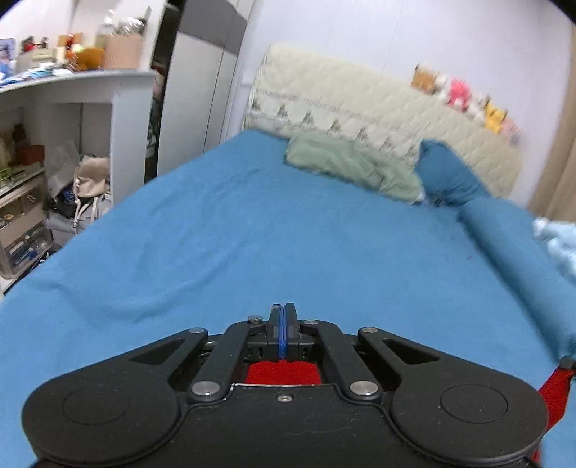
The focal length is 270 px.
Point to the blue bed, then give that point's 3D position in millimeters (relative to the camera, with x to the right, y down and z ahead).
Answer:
[288, 234], at (2, -27, 595)

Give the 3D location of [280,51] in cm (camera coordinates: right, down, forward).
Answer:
(-4.0, -111.9, 124.2)

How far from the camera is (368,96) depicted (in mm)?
1256

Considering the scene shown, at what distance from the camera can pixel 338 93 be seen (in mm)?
1275

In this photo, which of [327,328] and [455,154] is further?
[455,154]

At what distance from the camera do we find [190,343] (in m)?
0.084

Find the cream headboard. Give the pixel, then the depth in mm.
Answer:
(378,108), 1269 mm

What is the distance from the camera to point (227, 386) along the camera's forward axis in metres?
0.061

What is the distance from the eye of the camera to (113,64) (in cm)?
54.7

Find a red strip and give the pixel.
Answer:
(554, 389)

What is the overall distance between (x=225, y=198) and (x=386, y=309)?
1.515 ft

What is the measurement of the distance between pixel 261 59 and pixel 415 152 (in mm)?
1045

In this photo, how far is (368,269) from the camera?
0.565m

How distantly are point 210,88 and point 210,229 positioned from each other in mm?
1024

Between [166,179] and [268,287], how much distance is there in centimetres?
41.0

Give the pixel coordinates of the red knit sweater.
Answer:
[283,373]

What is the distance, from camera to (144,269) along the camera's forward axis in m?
0.381

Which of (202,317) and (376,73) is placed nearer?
(202,317)

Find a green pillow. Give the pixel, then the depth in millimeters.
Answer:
(353, 167), 1058 millimeters

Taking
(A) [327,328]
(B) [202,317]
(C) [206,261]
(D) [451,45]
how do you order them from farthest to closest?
(D) [451,45] > (C) [206,261] > (B) [202,317] > (A) [327,328]

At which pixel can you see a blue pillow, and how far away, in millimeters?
(446,176), 1194 millimeters

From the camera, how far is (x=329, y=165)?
1.054m

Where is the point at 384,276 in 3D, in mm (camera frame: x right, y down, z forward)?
(212, 65, 558)
